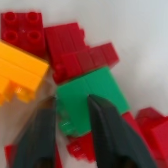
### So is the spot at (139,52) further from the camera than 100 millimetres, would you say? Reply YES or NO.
YES

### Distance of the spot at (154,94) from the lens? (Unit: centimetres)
16 centimetres

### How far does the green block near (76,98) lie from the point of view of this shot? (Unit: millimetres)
103 millimetres

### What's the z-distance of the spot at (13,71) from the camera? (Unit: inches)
4 inches

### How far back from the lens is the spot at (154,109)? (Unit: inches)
5 inches

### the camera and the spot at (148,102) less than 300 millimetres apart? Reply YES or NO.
YES

